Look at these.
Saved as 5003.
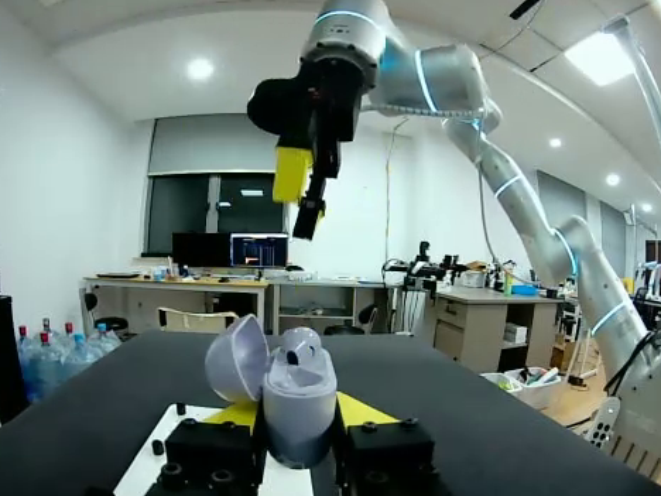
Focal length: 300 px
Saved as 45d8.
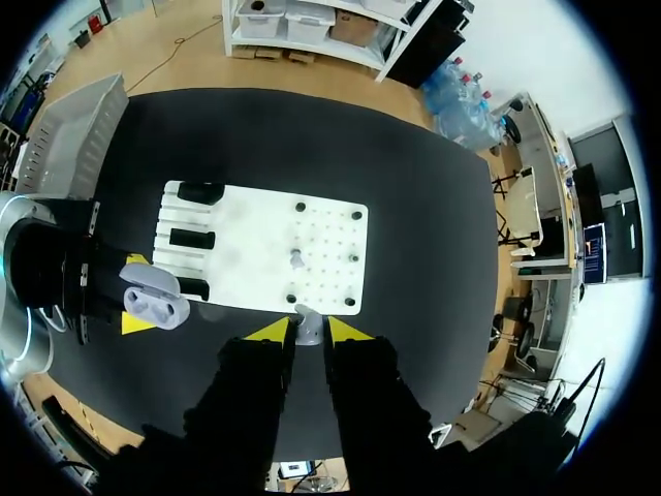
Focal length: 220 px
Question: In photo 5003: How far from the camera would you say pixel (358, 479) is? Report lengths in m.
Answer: 0.06 m

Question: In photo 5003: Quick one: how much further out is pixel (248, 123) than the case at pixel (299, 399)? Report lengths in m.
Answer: 2.81 m

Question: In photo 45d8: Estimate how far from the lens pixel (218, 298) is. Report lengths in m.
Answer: 0.25 m

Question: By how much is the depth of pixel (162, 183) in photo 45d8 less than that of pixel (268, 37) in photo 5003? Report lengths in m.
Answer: 1.45 m

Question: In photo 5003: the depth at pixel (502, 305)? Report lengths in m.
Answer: 1.71 m

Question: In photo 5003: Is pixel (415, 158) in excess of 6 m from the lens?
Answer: No

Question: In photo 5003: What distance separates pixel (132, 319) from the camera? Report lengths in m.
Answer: 2.35 m

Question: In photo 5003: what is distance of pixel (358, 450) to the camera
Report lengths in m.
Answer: 0.07 m

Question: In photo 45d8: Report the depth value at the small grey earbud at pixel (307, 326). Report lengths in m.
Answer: 0.10 m

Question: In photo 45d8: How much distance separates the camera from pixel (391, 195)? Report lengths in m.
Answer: 0.33 m

